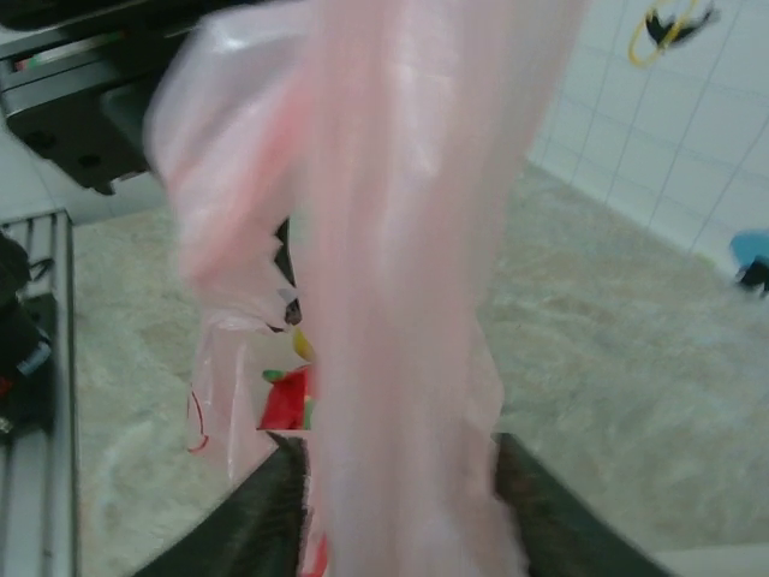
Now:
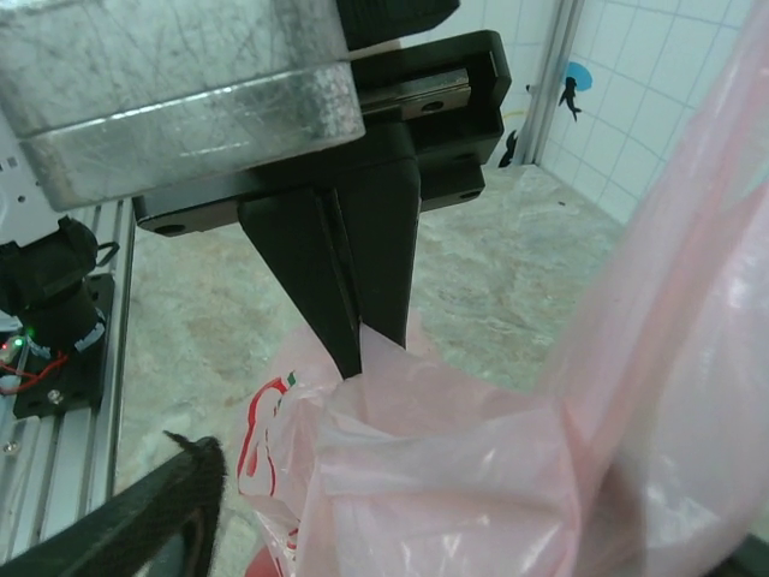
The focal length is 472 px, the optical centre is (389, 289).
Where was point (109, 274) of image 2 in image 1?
[50, 294]
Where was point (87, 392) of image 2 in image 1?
[36, 415]
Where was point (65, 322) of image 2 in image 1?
[3, 346]
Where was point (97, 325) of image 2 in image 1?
[41, 344]
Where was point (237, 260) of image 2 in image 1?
[182, 261]
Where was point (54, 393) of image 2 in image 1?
[3, 422]
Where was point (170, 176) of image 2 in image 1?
moved
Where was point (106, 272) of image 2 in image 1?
[46, 291]
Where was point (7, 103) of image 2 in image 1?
out of view
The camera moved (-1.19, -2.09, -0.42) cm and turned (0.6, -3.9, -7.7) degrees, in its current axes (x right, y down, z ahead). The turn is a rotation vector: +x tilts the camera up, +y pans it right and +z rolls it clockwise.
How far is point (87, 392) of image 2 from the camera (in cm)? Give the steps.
Match in image 1: (36, 415)
Lens distortion: small
Without the rotation = (36, 415) rotated by (-0.6, 3.9, 7.7) degrees = (70, 370)
Shift in y = 370 - 392 = -22 px
Pixels from centre = 370 - 289 = 81 px
Depth = (focal length * move down - pixels from centre * move ahead) / shift = (472 * (-2.09) - 81 * (-0.42)) / (-22) = (-986.48 - (-34.02)) / (-22) = -952.46 / (-22) = 43.3 cm
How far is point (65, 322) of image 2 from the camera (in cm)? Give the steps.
Match in image 1: (3, 346)
Lens distortion: small
Without the rotation = (3, 346) rotated by (-0.6, 3.9, 7.7) degrees = (49, 300)
Shift in y = 300 - 322 = -22 px
Pixels from centre = 300 - 289 = 11 px
Depth = (focal length * move down - pixels from centre * move ahead) / shift = (472 * (-2.09) - 11 * (-0.42)) / (-22) = (-986.48 - (-4.62)) / (-22) = -981.86 / (-22) = 44.6 cm
